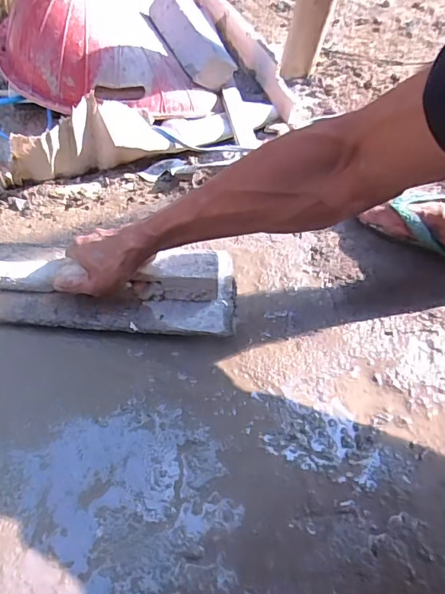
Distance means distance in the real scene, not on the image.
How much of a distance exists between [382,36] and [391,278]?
2.142ft

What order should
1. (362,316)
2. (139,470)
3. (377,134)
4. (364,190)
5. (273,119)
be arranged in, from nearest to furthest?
1. (377,134)
2. (364,190)
3. (139,470)
4. (362,316)
5. (273,119)

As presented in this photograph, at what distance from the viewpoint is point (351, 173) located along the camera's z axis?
1.184ft

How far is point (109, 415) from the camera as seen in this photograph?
1.686ft

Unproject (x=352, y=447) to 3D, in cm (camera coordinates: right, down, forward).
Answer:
(13.7, 16.4, 54.3)

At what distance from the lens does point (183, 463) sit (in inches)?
19.76

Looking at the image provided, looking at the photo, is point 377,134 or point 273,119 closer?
point 377,134

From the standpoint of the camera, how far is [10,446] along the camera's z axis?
0.481 metres

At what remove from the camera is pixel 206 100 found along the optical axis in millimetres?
811

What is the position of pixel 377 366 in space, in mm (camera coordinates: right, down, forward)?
(182, 83, 603)

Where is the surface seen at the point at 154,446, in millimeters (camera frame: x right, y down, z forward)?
(-79, 162, 504)

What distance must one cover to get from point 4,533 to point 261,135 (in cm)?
71.2

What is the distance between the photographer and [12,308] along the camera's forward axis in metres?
0.557

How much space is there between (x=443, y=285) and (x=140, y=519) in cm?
49.8

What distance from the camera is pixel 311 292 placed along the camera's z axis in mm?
647

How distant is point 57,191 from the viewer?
0.706m

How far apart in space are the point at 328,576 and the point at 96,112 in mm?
648

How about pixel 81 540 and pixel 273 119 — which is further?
pixel 273 119

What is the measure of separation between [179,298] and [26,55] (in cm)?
52.0

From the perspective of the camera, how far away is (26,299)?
567mm

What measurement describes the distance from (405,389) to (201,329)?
0.250 m

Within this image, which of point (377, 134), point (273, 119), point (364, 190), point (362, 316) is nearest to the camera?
point (377, 134)

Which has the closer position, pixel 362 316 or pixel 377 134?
pixel 377 134
